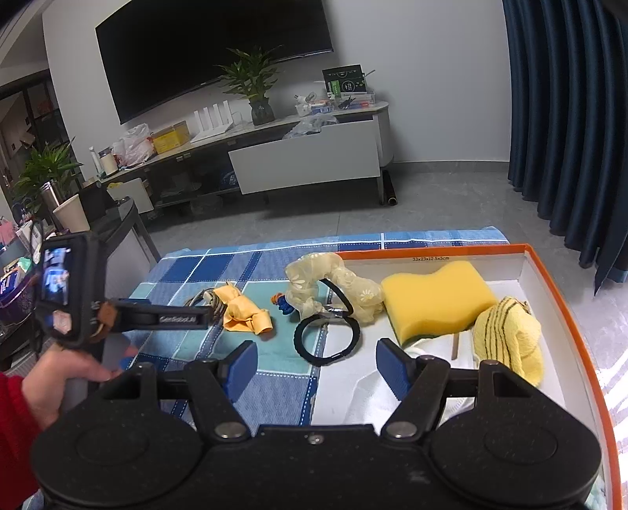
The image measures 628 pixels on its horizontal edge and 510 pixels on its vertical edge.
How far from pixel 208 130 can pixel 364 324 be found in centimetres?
155.1

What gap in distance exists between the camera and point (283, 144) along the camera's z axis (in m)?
1.05

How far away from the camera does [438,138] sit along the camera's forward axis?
134.4 centimetres

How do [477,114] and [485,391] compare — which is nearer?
[485,391]

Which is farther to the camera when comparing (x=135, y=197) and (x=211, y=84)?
(x=135, y=197)

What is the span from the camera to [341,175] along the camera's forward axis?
1107 millimetres

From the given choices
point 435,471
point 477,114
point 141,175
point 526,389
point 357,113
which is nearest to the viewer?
point 435,471

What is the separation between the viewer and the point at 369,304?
0.27 metres

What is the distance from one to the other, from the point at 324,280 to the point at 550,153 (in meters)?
1.16

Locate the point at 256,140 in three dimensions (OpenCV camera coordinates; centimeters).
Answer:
(-26.1, -58.5, 115.4)

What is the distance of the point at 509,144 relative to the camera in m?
1.24

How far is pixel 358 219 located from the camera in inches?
48.23

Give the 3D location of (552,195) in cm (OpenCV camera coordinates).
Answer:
(97.5, -33.3, 88.0)

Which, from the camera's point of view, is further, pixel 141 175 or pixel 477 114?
pixel 141 175

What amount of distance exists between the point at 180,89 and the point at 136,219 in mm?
1090

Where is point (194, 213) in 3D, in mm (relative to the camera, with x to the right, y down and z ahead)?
(-718, -365, 1588)

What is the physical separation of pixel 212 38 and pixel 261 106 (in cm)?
52.7

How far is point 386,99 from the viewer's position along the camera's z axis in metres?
1.26

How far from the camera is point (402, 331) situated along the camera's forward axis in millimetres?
238

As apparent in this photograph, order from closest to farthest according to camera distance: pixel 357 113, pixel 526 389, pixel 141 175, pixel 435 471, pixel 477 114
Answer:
pixel 435 471 → pixel 526 389 → pixel 357 113 → pixel 477 114 → pixel 141 175

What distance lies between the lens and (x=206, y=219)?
1.53 m

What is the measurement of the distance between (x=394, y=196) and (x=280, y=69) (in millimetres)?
867

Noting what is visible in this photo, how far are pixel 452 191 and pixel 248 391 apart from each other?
136.1 cm
